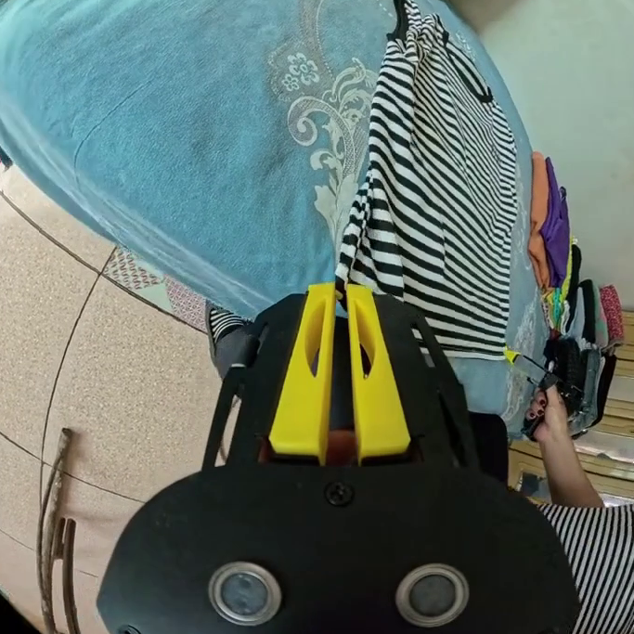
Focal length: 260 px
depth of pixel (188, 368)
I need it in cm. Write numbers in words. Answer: Sixty-five centimetres.
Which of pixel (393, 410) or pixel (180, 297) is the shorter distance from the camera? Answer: Pixel (393, 410).
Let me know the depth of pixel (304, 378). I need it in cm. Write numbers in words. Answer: Eight centimetres.
